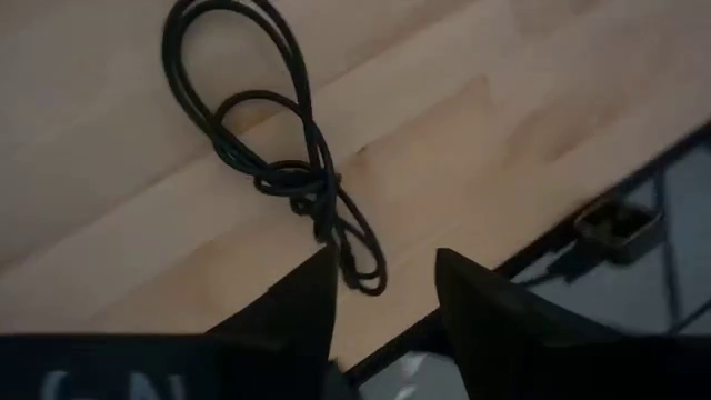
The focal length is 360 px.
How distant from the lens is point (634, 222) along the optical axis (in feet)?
0.923

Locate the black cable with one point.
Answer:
[279, 167]

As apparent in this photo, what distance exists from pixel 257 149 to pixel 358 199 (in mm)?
77

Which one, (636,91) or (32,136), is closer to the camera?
(32,136)

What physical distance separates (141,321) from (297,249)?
0.370 feet

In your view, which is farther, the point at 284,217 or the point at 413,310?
the point at 413,310

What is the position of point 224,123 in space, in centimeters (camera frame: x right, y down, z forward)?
(-7.9, -4.7, 21.3)

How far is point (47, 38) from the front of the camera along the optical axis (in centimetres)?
17.7

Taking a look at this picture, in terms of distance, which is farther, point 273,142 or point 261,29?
point 273,142

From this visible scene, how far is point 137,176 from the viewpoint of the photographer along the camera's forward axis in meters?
0.209

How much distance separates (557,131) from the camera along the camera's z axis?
11.48 inches

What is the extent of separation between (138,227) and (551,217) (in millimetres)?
322

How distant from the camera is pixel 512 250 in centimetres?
31.6

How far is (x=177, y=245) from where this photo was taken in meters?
0.229

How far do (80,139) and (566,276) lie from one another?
0.398 m

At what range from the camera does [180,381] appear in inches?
1.34

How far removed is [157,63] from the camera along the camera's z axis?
0.195 meters

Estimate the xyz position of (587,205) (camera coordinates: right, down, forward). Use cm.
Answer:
(21.0, 0.2, 32.7)
